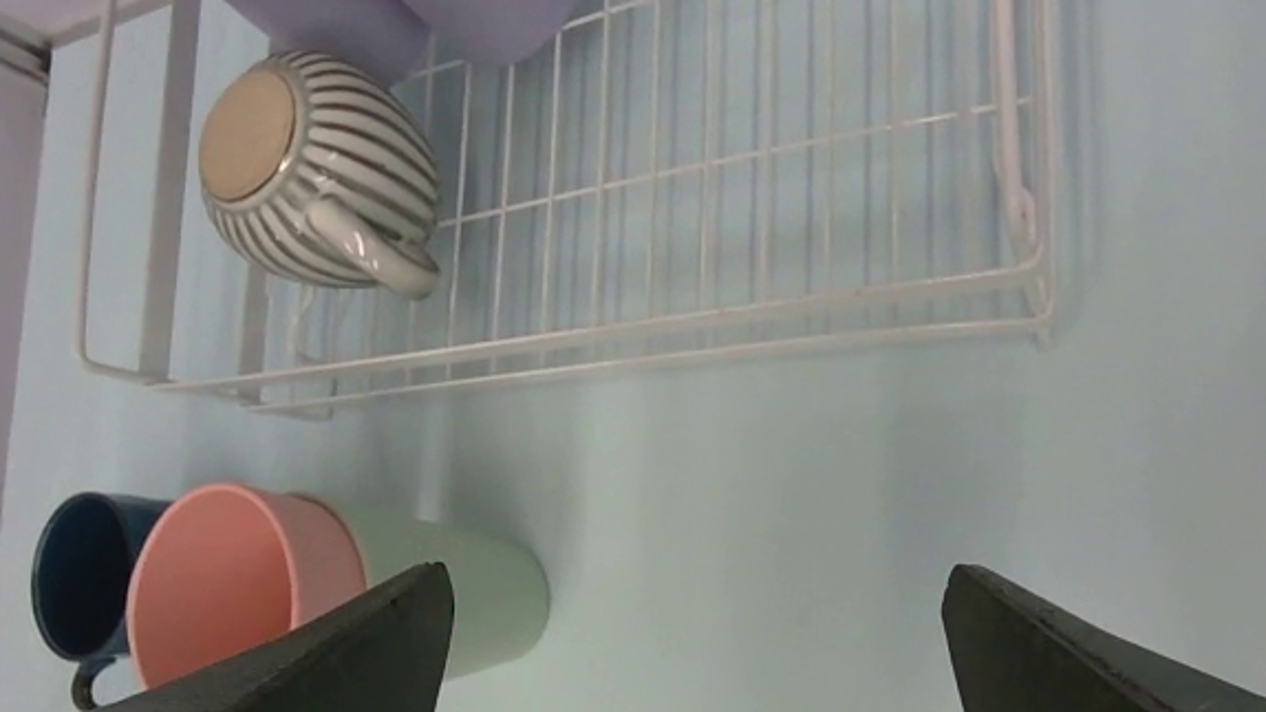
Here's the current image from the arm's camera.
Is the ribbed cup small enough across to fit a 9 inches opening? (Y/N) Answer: Y
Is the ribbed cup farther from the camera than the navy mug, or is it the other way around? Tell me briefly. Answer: That would be the navy mug.
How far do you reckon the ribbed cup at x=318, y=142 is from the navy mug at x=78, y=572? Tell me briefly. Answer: Somewhere around 11.6 inches.
